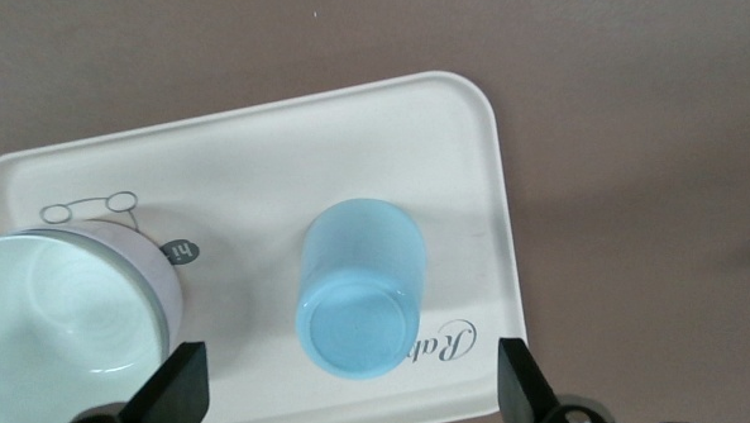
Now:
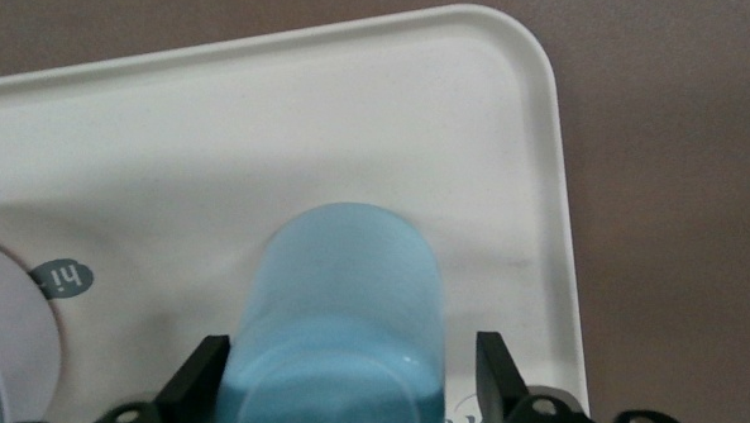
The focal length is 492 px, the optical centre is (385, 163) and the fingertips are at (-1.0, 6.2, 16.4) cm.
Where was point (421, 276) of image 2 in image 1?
[410, 244]
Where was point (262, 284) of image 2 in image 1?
[313, 251]
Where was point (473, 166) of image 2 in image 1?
[444, 172]
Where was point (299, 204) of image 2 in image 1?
[329, 200]
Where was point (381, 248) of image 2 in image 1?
[383, 228]
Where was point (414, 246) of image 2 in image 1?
[405, 225]
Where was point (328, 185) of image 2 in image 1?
[348, 188]
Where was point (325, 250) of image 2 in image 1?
[349, 230]
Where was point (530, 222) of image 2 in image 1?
[483, 207]
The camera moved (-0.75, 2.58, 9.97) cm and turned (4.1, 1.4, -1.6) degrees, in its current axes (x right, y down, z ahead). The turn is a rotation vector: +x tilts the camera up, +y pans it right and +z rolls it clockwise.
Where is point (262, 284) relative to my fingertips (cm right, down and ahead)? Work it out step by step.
In image 1: (313, 251)
Lens distortion: small
Without the rotation = (313, 251) rotated by (-4.1, -1.4, 1.6) degrees = (296, 286)
Shift in x = 296 − 262 = 34 px
Pixels from centre = 296 − 385 = -89 px
Depth = (focal length × move right − pixels from centre × move ahead) / shift = (492 × (-0.75) − (-89) × 9.97) / 34 = (-369 − (-887.33)) / 34 = 518.33 / 34 = 15.2 cm
Right of the camera = (x − centre x) × depth / focal length = (262 − 385) × 15.2 / 492 = -3.8 cm
Down from the camera = (y − centre y) × depth / focal length = (284 − 163) × 15.2 / 492 = 3.7 cm
From the fingertips = (right, down, depth) − fingertips = (-3.8, 3.7, 15.2) − (-1.0, 6.2, 16.4) = (-2.8, -2.5, -1.2) cm
Between the fingers? no
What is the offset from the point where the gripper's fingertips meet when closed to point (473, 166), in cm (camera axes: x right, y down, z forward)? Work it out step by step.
In image 1: (444, 172)
Lens distortion: small
Without the rotation = (444, 172) rotated by (-4.1, -1.4, 1.6) degrees = (431, 209)
Shift in y = 209 − 166 = 43 px
Pixels from centre = 209 − 163 = 46 px
Depth = (focal length × move down − pixels from centre × move ahead) / shift = (492 × 2.58 − 46 × 9.97) / 43 = (1269.36 − 458.62) / 43 = 810.74 / 43 = 18.9 cm
Right of the camera = (x − centre x) × depth / focal length = (473 − 385) × 18.9 / 492 = 3.4 cm
Down from the camera = (y − centre y) × depth / focal length = (166 − 163) × 18.9 / 492 = 0.1 cm
From the fingertips = (right, down, depth) − fingertips = (3.4, 0.1, 18.9) − (-1.0, 6.2, 16.4) = (4.4, -6.1, 2.5) cm
Between the fingers? no
